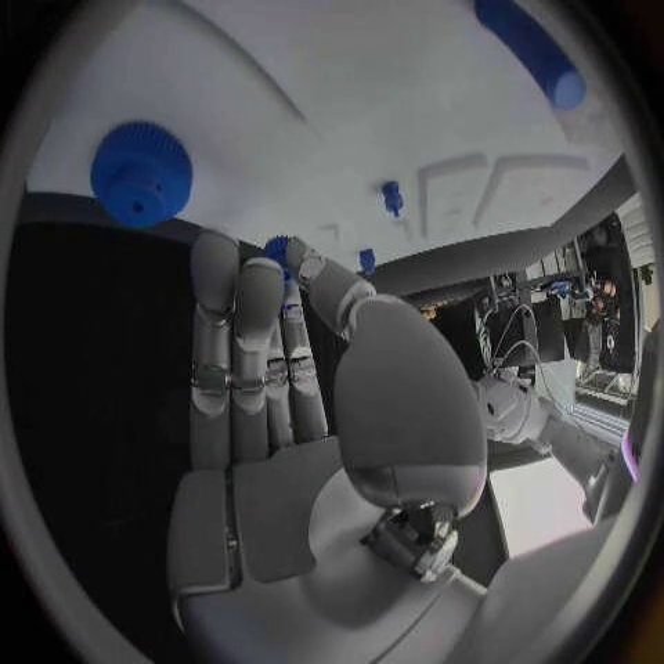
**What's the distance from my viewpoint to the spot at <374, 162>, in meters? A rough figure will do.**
About 0.10 m

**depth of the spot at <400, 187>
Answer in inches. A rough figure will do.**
About 5 in

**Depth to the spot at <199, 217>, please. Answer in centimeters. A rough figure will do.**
About 11 cm

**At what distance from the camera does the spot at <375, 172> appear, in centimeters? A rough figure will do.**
About 11 cm

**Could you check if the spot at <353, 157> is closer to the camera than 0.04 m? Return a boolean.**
False

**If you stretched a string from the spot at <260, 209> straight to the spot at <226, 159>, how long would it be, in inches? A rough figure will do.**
About 2 in

